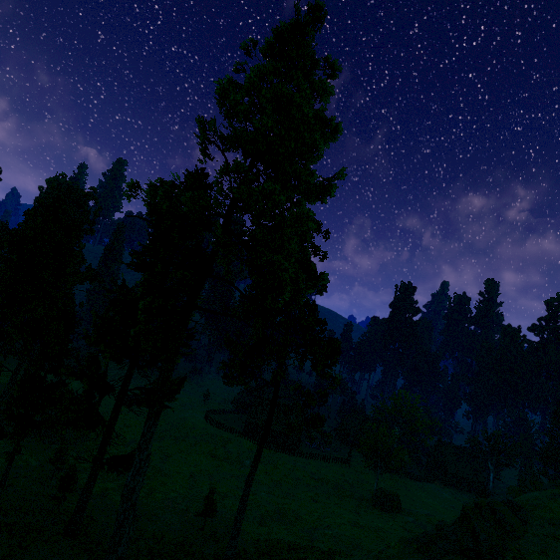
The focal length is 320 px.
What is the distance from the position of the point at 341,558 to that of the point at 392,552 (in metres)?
4.47

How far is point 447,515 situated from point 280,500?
2967cm

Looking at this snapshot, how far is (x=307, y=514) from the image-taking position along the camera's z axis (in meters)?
39.0

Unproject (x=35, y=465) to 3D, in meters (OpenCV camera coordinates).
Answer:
(-27.51, 20.73, 36.26)

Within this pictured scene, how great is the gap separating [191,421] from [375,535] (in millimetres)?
37447

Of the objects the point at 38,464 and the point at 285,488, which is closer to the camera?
the point at 38,464

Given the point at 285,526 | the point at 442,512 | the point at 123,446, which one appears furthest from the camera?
the point at 442,512

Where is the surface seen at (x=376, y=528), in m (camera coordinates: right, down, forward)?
(10.73, 27.78, 37.25)

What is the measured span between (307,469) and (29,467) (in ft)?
131

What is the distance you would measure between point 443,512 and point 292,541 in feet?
117

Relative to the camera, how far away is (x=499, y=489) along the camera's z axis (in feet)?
260

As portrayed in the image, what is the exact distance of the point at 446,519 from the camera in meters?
43.2

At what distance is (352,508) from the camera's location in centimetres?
4355

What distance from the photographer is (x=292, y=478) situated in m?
51.8

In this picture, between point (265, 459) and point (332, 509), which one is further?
point (265, 459)

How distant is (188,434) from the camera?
55.6 metres

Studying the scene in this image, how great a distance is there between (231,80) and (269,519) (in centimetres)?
4394

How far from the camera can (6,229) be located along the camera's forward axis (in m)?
67.0

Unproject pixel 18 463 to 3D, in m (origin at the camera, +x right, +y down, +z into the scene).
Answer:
(-28.64, 19.97, 35.27)

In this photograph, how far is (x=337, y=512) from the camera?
4095 centimetres

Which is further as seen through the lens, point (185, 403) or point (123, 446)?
point (185, 403)

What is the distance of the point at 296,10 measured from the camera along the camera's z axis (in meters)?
23.2

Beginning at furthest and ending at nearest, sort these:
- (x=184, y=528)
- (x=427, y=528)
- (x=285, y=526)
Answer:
(x=427, y=528) > (x=285, y=526) > (x=184, y=528)
